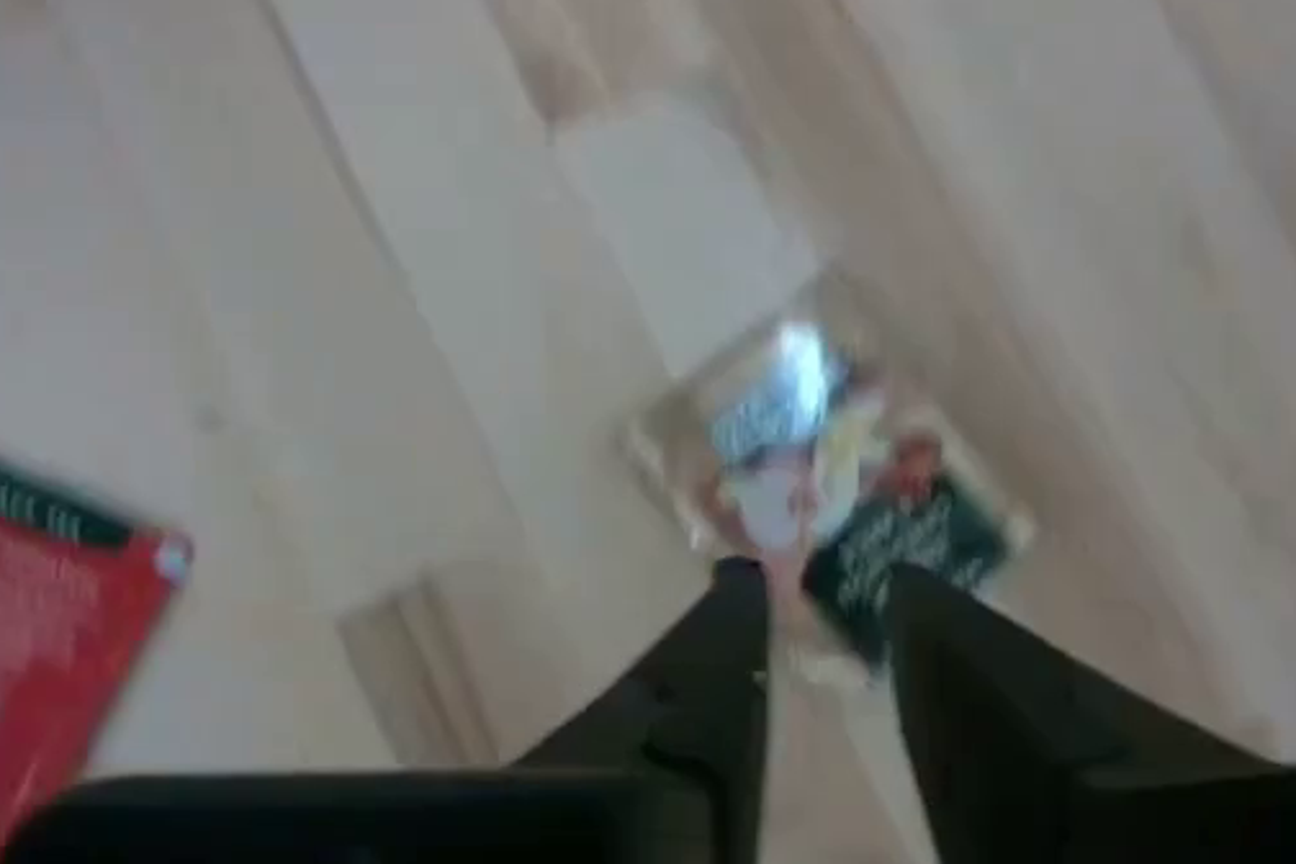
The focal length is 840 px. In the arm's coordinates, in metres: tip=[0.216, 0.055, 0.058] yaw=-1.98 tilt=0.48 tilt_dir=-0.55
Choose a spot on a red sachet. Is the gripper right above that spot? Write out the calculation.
Red sachet: at (27, 623)
Where the gripper would land: (771, 570)
Gap right in the image ≈ -0.151 m
Gap up in the image ≈ -0.011 m
Image right, in the arm's axes = (cos(yaw), sin(yaw)) = (cos(-1.98), sin(-1.98)) = (-0.398, -0.917)
Image up, in the arm's axes = (-sin(yaw), cos(yaw)) = (0.917, -0.398)
Move = gap right × image right + gap up × image up = -0.151 × (-0.398, -0.917) + (-0.011) × (0.917, -0.398) = (0.050, 0.143) m
Target = tip + move = (0.216, 0.055) + (0.050, 0.143) = (0.266, 0.198) m
Distance to move = √(0.050² + 0.143²) = 0.151 m
Lined up (within 0.02 m)? 0.151 ≥ 0.02, so no
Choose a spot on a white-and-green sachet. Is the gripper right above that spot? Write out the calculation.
White-and-green sachet: at (829, 497)
Where the gripper would land: (771, 570)
Gap right in the image ≈ 0.013 m
Gap up in the image ≈ 0.015 m
Image right, in the arm's axes = (cos(yaw), sin(yaw)) = (cos(-1.98), sin(-1.98)) = (-0.398, -0.917)
Image up, in the arm's axes = (-sin(yaw), cos(yaw)) = (0.917, -0.398)
Move = gap right × image right + gap up × image up = 0.013 × (-0.398, -0.917) + 0.015 × (0.917, -0.398) = (0.009, -0.018) m
Target = tip + move = (0.216, 0.055) + (0.009, -0.018) = (0.225, 0.037) m
Distance to move = √(0.009² + (-0.018)²) = 0.02012 m
Lined up (within 0.02 m)? 0.02012 ≥ 0.02, so no
